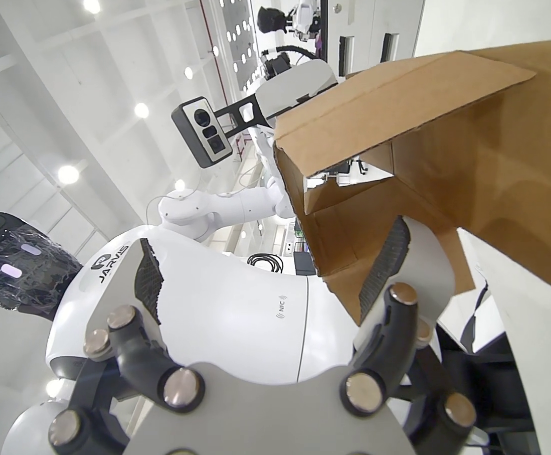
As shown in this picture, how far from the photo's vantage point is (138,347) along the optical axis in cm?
6.9

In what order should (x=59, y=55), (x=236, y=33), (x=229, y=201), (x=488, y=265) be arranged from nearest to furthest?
(x=488, y=265) < (x=229, y=201) < (x=59, y=55) < (x=236, y=33)

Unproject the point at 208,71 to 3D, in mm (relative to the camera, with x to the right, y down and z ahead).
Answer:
(-1539, -3521, 5372)

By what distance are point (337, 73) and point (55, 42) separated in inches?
156.84

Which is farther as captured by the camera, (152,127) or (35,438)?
(152,127)

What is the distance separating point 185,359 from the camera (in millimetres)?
332

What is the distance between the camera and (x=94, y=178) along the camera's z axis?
3380 millimetres

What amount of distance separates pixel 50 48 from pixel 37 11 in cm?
44.5

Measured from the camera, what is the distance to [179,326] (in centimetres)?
34.7

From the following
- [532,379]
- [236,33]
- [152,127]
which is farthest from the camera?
[236,33]

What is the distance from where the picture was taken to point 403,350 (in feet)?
0.21

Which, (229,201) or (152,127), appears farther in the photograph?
(152,127)

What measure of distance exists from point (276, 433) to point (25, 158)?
147.82 inches

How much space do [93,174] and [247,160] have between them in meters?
3.32

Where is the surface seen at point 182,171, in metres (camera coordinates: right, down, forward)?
(-1.991, -1.162, 5.087)

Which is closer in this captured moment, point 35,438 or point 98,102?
point 35,438

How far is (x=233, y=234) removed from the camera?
4.89 meters

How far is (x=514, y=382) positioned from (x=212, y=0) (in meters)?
6.87

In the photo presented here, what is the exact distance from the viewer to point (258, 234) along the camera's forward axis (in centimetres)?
542.4

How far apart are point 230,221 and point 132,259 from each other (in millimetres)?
522

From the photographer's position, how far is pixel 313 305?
1.184ft

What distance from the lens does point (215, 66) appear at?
5508mm

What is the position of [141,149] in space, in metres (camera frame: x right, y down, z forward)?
(-2.331, -1.331, 4.125)
